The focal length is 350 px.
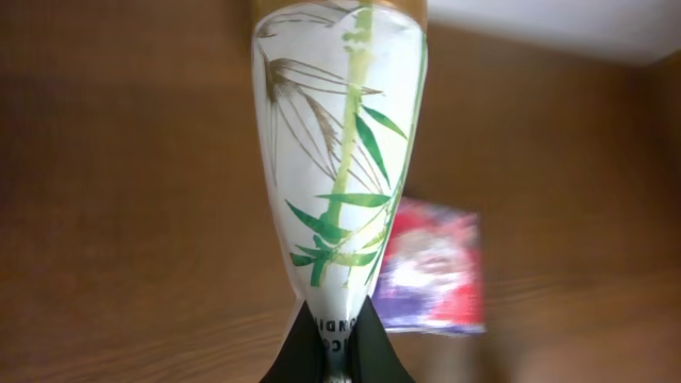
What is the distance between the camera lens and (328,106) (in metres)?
0.082

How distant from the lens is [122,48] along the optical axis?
0.340m

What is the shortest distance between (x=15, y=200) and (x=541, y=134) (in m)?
0.667

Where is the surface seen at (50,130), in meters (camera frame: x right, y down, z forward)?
(-0.255, -0.054, 0.299)

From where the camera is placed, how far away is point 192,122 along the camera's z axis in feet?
1.146

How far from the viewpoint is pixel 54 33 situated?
0.320 metres

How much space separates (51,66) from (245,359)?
1.052 ft

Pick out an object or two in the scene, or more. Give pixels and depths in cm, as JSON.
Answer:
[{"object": "tube", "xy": [341, 160], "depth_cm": 8.1}]

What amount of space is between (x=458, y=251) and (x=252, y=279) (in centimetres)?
21.2

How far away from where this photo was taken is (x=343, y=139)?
82 millimetres

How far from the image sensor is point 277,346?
0.328 m

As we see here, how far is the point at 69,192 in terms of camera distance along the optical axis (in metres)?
0.294

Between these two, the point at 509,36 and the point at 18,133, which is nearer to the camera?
the point at 18,133

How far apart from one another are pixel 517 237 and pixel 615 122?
0.394 m

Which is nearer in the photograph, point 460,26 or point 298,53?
point 298,53

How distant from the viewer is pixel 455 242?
14.40 inches

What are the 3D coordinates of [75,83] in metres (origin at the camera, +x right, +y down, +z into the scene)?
(-0.247, -0.101, 0.316)

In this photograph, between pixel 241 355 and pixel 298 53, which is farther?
pixel 241 355
